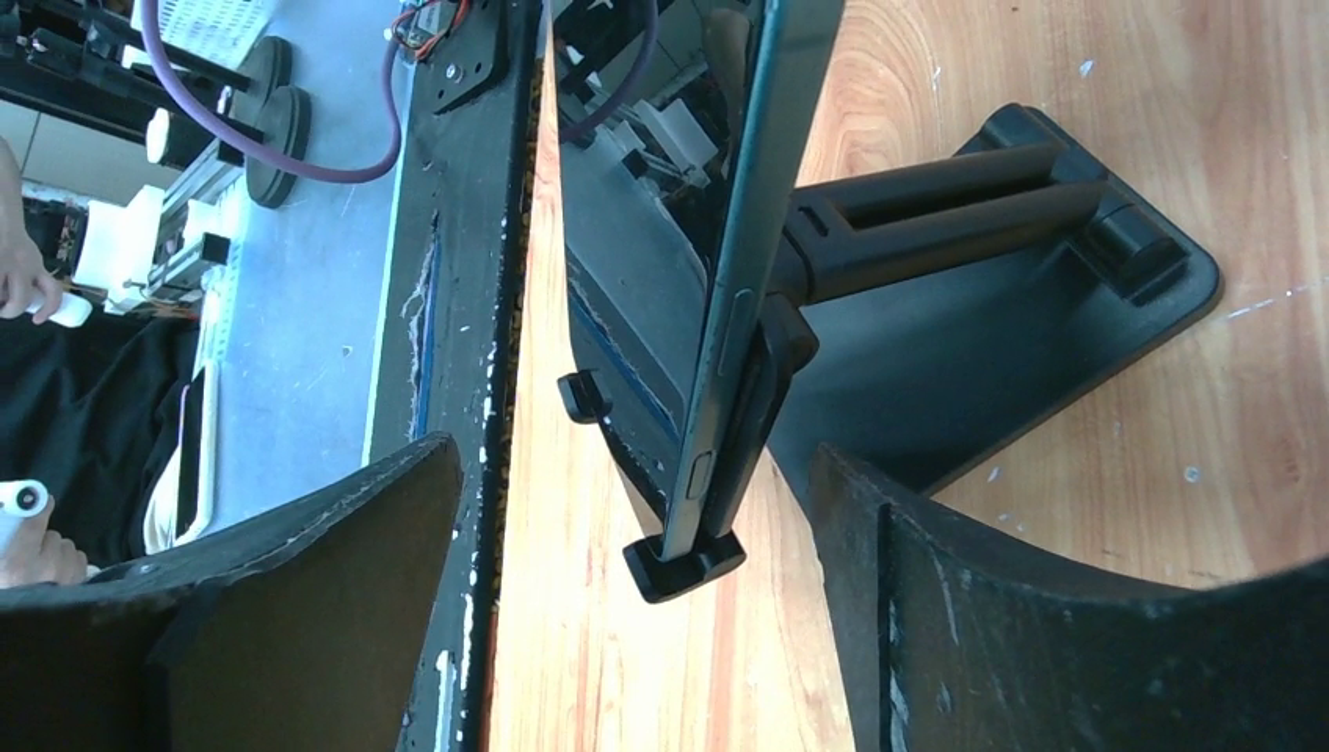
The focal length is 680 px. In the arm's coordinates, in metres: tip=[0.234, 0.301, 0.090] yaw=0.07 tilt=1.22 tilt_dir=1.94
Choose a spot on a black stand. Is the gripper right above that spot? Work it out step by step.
Black stand: pixel (1039, 274)
Where the gripper would land: (805, 475)
Error right in the picture: about 0.073 m
Error up in the picture: about 0.044 m
Picture right, in the arm's axes = (cos(yaw), sin(yaw)) = (cos(0.07), sin(0.07)) = (0.998, 0.070)
Picture up, in the arm's axes = (-sin(yaw), cos(yaw)) = (-0.070, 0.998)
Move = error right * picture right + error up * picture up = 0.073 * (0.998, 0.070) + 0.044 * (-0.070, 0.998) = (0.070, 0.049) m
New position = tip + move = (0.234, 0.301) + (0.070, 0.049) = (0.304, 0.350) m
Length of the move = sqrt(0.070^2 + 0.049^2) = 0.085 m
Lined up (within 0.02 m)? 0.085 >= 0.02, so no
